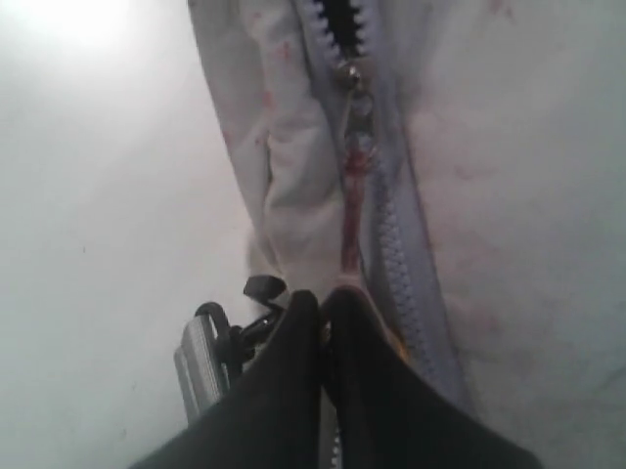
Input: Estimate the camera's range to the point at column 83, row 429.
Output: 26.2 centimeters
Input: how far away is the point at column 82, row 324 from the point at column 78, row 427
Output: 5.5 centimeters
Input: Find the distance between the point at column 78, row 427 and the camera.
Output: 26.3 centimeters
